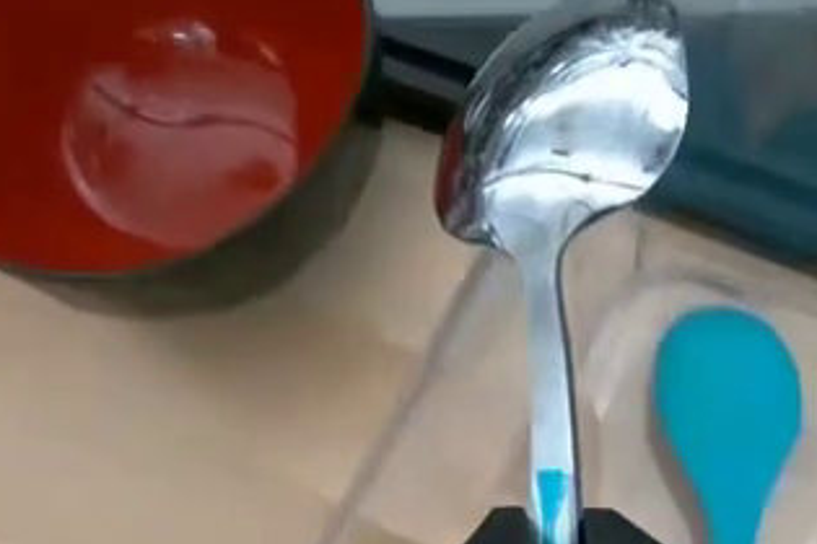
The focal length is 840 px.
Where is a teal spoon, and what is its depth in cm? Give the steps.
Pixel: (727, 376)
Endpoints: (670, 453), (789, 453)
Apparent span = 789 − 670 = 119 px
Real span ≈ 2.8 cm
Depth = focal length × real span ÷ apparent span = 840 × 2.8 ÷ 119 = 19.8 cm
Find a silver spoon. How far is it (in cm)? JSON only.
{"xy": [564, 133], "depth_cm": 11.7}
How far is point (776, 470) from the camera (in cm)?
19.6
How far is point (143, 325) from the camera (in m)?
0.242
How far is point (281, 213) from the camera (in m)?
0.176
